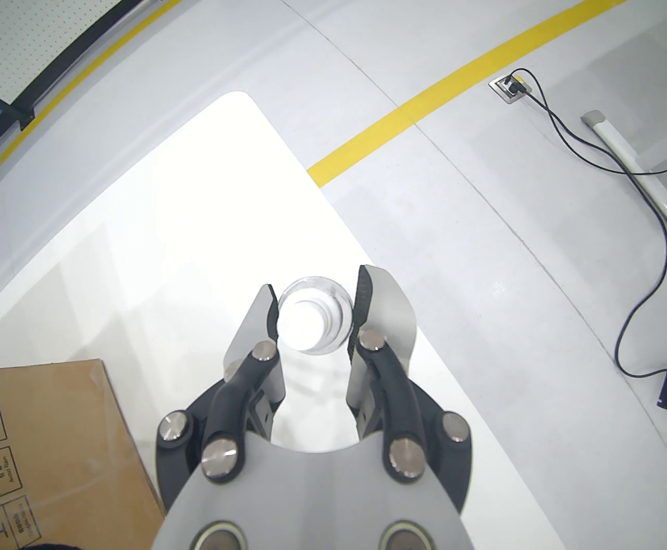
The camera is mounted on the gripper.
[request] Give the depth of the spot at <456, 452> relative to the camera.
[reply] It's about 64mm away.
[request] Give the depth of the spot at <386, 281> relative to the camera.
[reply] It's about 109mm away.
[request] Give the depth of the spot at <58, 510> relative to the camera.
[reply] It's about 162mm away.
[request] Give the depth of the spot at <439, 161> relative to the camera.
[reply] It's about 882mm away.
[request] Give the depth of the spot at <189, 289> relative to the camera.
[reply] It's about 268mm away.
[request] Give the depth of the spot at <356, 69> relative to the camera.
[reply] It's about 1026mm away.
